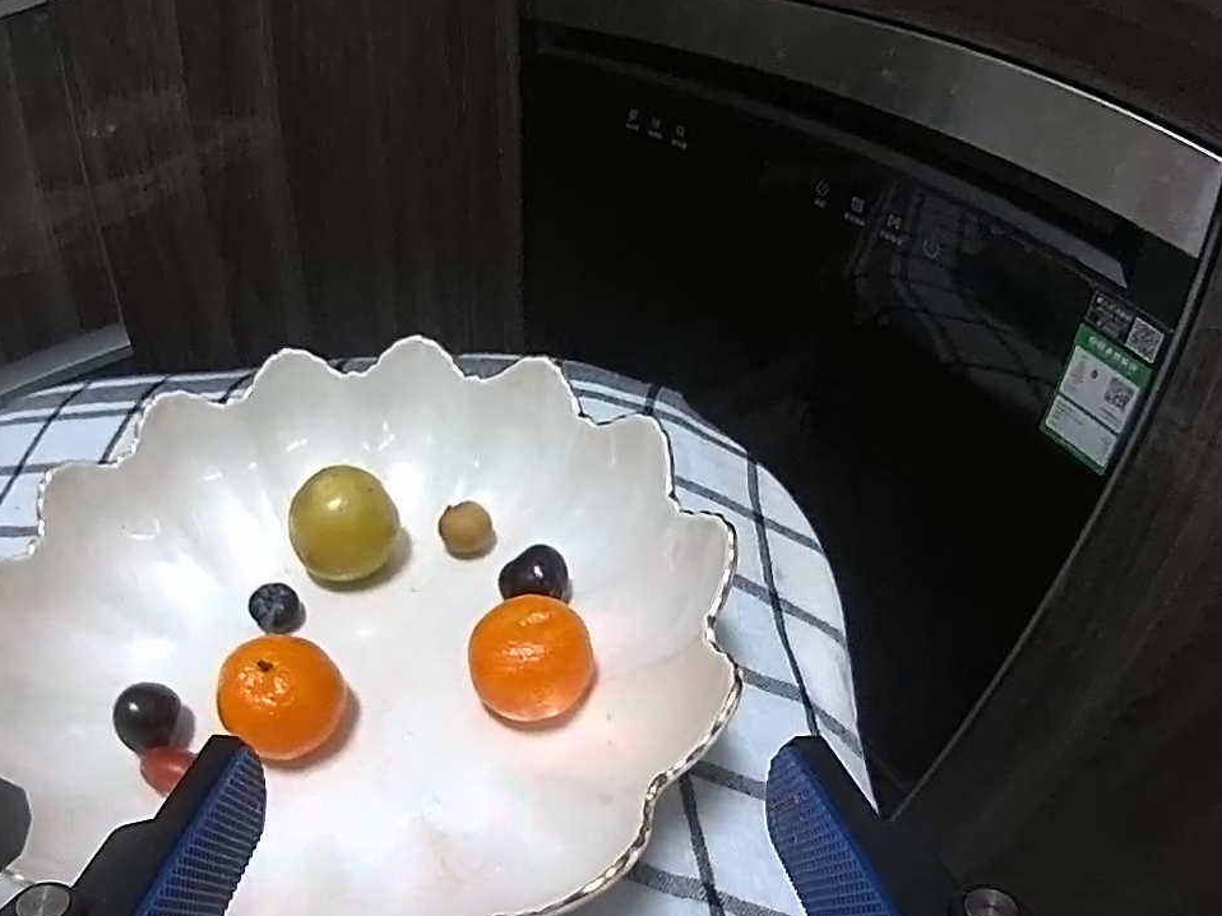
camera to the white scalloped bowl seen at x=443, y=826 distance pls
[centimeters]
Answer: Roughly 25.4 cm.
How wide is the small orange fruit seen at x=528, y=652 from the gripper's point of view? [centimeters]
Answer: Roughly 4.4 cm.
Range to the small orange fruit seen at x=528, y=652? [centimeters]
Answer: Roughly 26.8 cm.
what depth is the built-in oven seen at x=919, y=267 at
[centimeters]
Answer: Roughly 38.7 cm.
